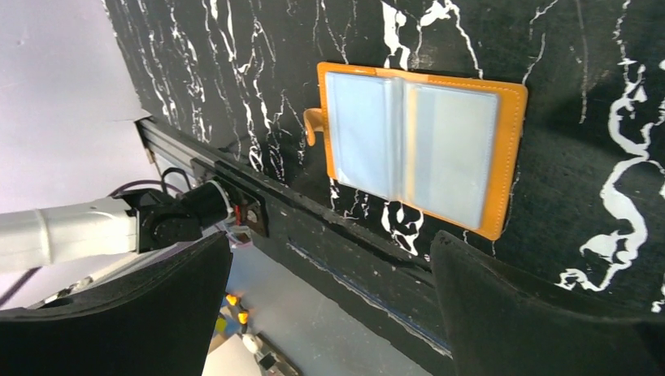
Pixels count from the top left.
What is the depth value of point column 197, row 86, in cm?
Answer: About 46.3 centimeters.
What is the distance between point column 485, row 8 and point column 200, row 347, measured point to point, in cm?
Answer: About 20.3 centimeters.
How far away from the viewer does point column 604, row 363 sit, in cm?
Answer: About 5.4 centimeters.
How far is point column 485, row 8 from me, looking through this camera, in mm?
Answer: About 184 millimeters.
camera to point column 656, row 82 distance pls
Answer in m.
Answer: About 0.149 meters.
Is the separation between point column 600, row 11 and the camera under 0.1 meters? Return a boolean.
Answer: False
